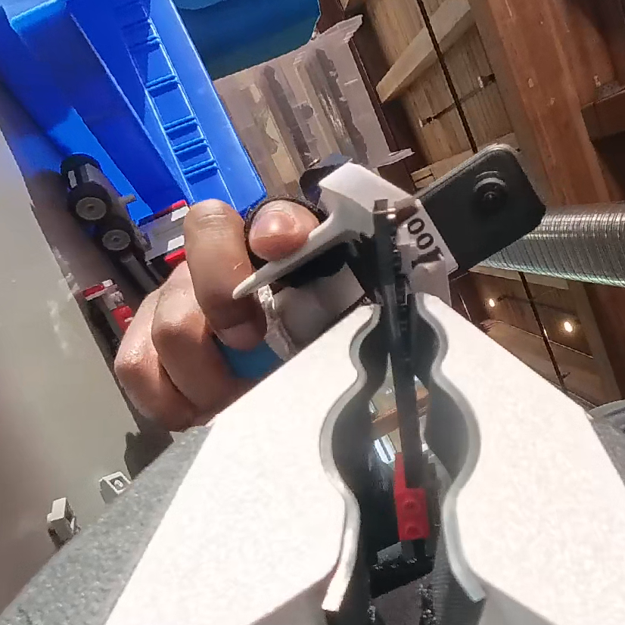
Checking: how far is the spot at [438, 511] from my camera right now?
0.14 m

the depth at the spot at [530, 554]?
0.07 m

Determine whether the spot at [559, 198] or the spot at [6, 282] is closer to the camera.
The spot at [6, 282]

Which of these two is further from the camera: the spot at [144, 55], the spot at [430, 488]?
The spot at [144, 55]

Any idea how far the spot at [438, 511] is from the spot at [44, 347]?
0.15 m

